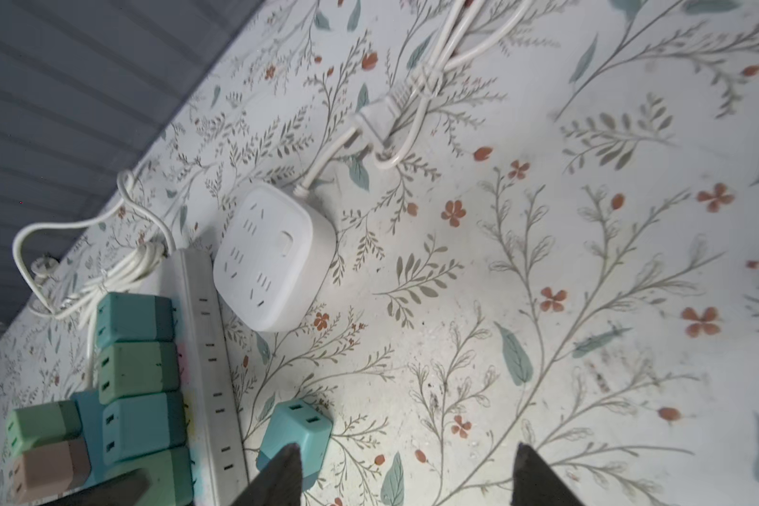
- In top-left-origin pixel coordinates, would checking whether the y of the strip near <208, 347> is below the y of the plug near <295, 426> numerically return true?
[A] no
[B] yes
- [B]
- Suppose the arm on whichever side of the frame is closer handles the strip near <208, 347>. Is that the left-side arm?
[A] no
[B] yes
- [B]
